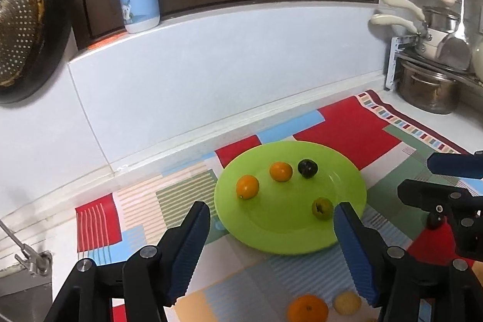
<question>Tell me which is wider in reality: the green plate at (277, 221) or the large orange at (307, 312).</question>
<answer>green plate</answer>
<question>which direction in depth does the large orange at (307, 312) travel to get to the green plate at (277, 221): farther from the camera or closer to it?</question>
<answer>farther</answer>
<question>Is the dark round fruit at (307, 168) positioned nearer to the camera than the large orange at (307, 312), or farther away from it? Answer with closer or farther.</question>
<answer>farther</answer>
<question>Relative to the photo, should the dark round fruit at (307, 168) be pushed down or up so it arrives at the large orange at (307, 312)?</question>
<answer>down</answer>
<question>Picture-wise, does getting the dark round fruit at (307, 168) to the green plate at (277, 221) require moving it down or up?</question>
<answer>down</answer>
